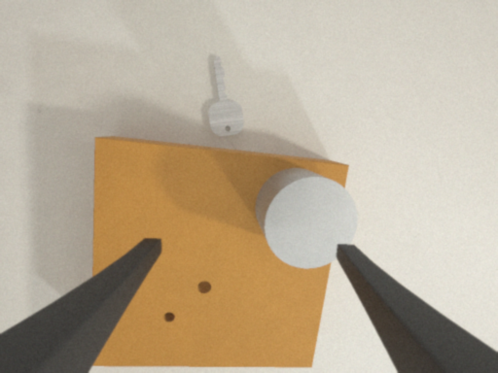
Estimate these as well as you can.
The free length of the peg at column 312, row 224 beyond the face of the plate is 0.035m.
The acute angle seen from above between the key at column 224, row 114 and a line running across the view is 83 degrees.
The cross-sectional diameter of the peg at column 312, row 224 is 0.051m.
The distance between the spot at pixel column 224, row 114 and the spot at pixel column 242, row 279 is 0.113m.
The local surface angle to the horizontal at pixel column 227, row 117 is 0 degrees.
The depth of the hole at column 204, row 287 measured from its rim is 0.006m.
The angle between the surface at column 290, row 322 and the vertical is 90 degrees.
